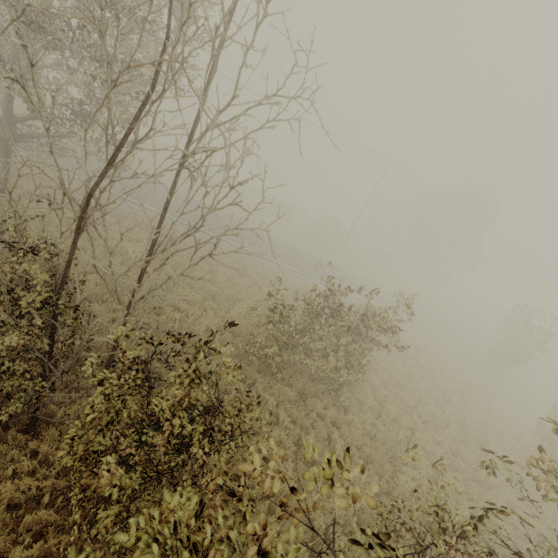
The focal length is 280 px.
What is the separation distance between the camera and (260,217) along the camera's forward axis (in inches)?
1201

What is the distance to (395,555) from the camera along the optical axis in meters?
1.58

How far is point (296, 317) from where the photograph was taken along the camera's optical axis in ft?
31.9

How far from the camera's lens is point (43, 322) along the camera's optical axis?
470cm

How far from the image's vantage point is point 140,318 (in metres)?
5.41

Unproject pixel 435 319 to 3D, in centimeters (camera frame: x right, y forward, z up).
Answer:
(1586, 2882, -407)

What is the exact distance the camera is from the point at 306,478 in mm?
1897

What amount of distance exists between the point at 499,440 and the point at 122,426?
659 inches

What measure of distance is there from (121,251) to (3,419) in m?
9.39

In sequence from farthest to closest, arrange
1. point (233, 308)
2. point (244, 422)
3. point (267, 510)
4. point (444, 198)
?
1. point (444, 198)
2. point (233, 308)
3. point (267, 510)
4. point (244, 422)

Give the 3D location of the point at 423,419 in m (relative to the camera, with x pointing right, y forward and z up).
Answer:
(6.51, 12.80, -6.31)

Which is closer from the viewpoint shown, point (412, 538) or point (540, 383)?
point (412, 538)

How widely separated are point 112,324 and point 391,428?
10.8m

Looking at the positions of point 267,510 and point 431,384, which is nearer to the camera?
point 267,510

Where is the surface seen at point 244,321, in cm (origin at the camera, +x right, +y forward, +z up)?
(-144, 1189, -179)

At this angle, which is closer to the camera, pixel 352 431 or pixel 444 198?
pixel 352 431

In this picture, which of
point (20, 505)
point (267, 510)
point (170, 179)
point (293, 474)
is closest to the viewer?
point (20, 505)

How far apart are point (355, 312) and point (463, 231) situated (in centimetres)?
3109

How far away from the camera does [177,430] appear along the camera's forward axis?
11.3ft

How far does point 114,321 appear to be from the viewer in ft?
31.3

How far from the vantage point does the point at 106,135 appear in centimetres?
367
